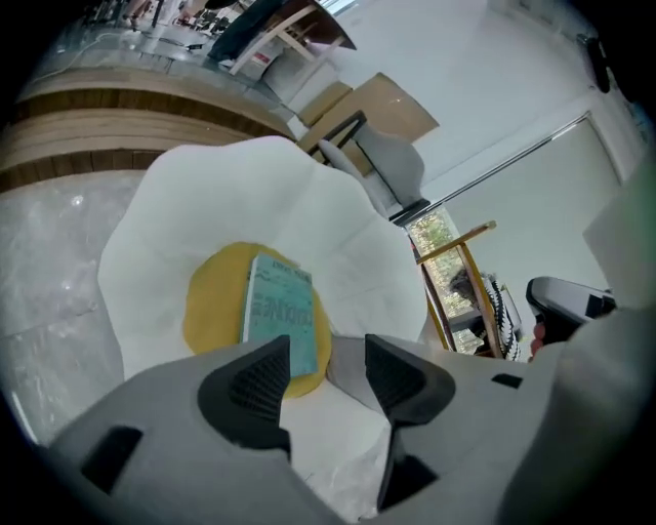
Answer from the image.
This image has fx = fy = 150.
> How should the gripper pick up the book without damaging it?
Grasp it firmly but gently by its closed edges so that the cover and pages do not bend.
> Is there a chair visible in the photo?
Yes, a chair is visible in the background.
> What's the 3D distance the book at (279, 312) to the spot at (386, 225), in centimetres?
41.6 centimetres.
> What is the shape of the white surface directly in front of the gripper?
Roughly round with scalloped edges
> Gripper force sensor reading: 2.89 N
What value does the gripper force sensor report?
2.89 N
